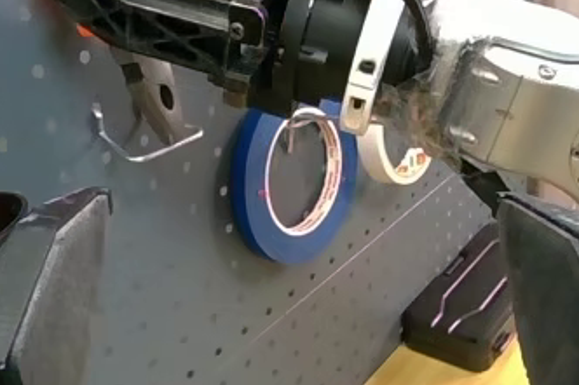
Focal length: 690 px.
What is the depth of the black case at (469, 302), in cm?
61.7
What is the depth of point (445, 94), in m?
0.24
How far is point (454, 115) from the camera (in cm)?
24.2
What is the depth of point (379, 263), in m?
0.54
